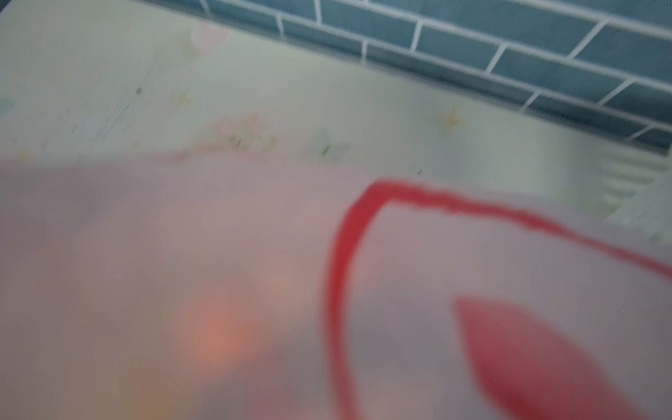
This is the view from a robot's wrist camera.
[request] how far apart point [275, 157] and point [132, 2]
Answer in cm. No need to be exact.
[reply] It comes to 33 cm.
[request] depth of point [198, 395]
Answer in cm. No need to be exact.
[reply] The camera is 20 cm from point [198, 395].
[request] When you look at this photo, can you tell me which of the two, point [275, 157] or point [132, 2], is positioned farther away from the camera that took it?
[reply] Probably point [132, 2].
